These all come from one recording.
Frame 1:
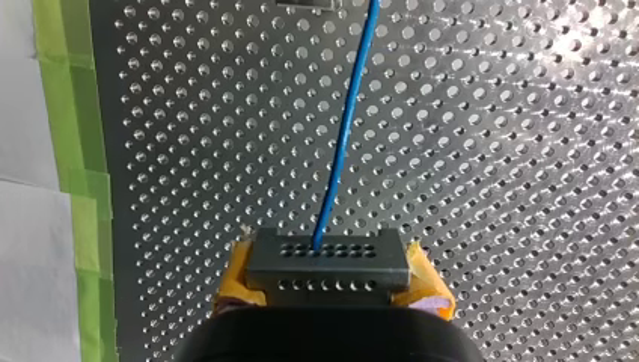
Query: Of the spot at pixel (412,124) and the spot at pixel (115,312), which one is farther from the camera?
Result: the spot at pixel (115,312)
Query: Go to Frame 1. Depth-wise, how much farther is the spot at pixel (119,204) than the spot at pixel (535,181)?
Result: around 0.057 m
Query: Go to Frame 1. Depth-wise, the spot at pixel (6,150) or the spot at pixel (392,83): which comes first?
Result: the spot at pixel (392,83)
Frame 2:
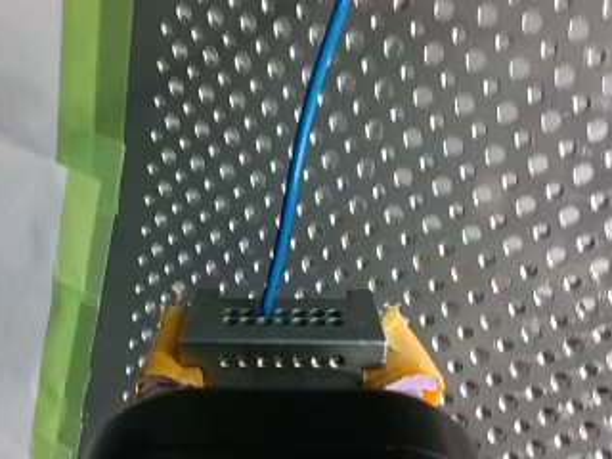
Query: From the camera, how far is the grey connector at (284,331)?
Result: around 0.117 m
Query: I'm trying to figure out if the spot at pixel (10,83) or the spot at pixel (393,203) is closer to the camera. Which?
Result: the spot at pixel (393,203)
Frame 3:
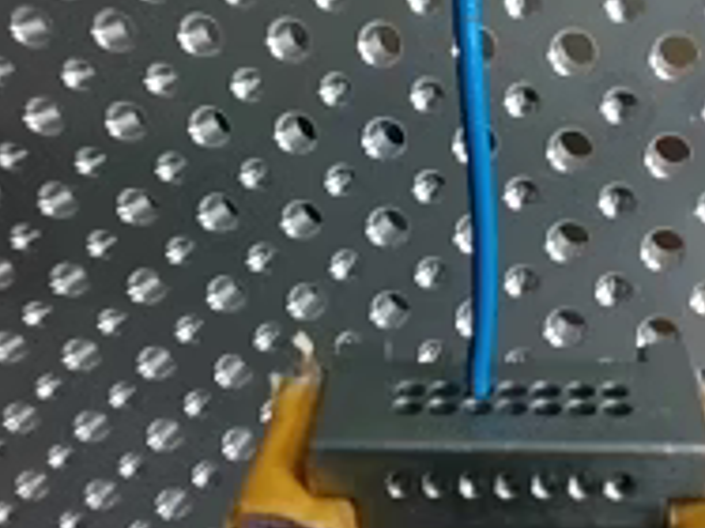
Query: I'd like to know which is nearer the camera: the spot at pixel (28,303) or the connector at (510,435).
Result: the connector at (510,435)
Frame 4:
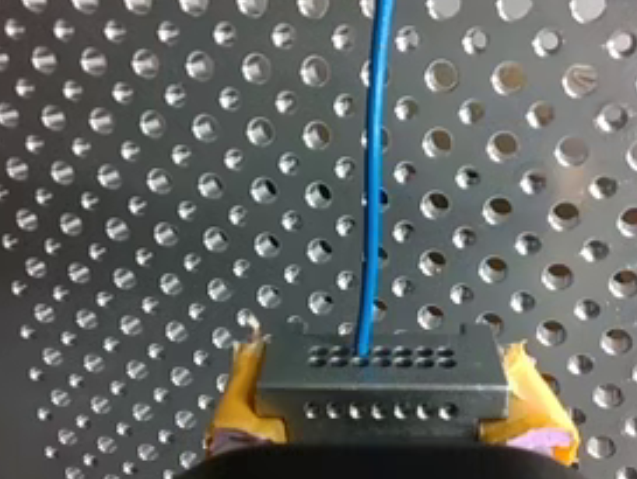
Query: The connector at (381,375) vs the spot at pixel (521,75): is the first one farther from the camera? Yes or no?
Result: no
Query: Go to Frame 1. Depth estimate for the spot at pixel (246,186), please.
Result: around 0.405 m
